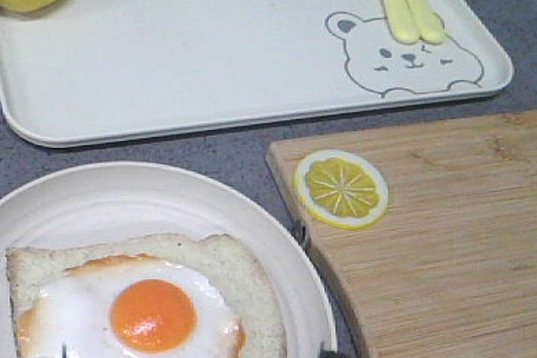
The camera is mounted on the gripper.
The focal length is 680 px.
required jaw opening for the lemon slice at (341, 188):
5.9 centimeters
